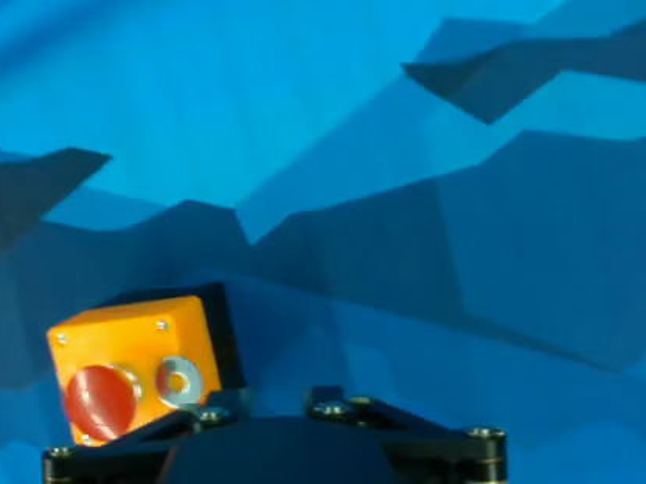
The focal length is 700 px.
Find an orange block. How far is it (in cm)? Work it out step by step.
Pixel: (131, 351)
Opposite edges: (61, 386), (211, 348)
Span in the image = √((211 - 61)² + (386 - 348)²) = 155 px
Actual span ≈ 7.9 cm
Distance from the camera = focal length · actual span / span in the image = 700 · 7.9 / 155 = 35.7 cm
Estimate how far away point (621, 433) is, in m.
0.35
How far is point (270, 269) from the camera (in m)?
0.40
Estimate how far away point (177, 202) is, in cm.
41.6
